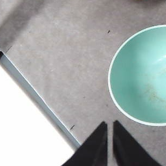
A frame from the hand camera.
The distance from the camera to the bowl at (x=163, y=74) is 31.1 cm.
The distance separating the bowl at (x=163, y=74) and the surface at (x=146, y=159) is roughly 24.5 cm.
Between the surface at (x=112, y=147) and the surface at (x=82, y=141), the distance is 4.6 cm.
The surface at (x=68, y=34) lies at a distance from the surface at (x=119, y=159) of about 34.9 cm.
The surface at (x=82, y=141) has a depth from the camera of 33.9 cm.
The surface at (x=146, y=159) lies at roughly 8.3 cm from the camera.
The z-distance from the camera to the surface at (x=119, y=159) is 9.4 cm.
